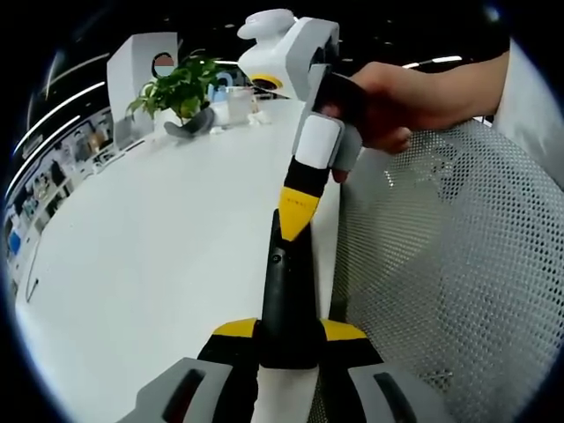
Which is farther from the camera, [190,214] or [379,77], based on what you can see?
[190,214]

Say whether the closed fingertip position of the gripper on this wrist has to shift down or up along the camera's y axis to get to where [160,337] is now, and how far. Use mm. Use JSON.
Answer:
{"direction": "down", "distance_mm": 42}

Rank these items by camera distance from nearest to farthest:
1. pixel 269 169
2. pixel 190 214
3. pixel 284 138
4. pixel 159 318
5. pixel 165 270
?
pixel 159 318, pixel 165 270, pixel 190 214, pixel 269 169, pixel 284 138

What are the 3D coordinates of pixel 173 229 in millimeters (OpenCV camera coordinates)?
(-147, 3, 197)

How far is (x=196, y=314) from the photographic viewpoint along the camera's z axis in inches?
4.98

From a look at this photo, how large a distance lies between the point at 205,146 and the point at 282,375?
1.591 ft

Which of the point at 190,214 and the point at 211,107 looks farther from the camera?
the point at 211,107

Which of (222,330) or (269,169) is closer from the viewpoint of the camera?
(222,330)

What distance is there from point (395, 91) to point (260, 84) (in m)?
0.10

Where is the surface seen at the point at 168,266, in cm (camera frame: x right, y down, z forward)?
(-12.7, 4.1, 15.8)

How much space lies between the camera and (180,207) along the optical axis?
0.23 meters

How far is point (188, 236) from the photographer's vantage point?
18.9 centimetres

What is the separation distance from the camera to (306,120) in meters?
0.09

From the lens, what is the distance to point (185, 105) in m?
0.45

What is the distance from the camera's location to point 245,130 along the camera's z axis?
484 millimetres

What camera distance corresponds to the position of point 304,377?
3.79 inches

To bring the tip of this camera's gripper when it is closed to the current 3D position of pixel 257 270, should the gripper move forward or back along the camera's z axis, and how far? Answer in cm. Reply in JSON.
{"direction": "forward", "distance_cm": 3.5}

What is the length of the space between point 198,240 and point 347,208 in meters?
0.18

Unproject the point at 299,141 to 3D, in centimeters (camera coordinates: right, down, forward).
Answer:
(0.4, -5.0, 10.1)

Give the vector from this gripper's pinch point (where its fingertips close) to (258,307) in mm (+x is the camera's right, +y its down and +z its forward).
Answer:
(-23, 13, 10)

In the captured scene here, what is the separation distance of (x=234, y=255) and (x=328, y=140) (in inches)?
5.15

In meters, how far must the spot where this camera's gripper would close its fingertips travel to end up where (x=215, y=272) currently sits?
0.07

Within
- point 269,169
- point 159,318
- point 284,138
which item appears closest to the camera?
point 159,318

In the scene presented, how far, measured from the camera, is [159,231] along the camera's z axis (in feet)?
0.64

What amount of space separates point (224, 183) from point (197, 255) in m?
0.14

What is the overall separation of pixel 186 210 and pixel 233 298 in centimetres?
15.0

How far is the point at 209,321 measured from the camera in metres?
0.12
